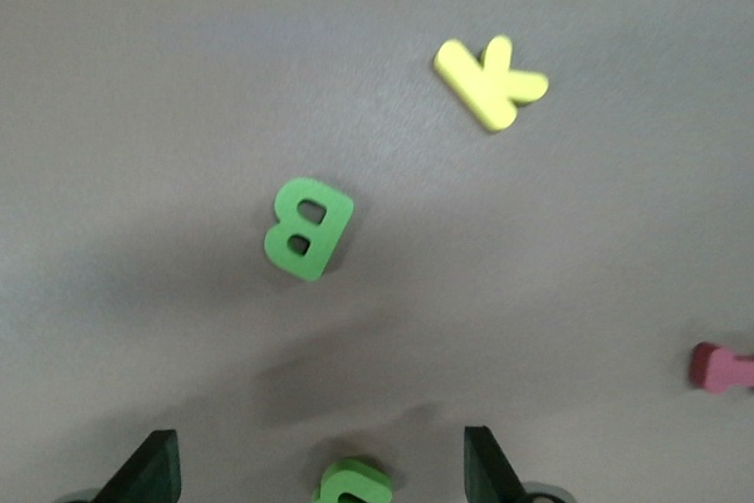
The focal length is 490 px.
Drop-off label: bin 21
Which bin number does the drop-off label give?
The label gives bin 21.
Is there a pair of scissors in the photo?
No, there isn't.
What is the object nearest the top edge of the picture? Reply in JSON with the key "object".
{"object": "yellow letter K"}
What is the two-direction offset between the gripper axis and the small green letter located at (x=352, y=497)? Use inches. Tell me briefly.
Roughly 0.4 in to the right and 1.2 in down.
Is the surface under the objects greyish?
Yes, it is.
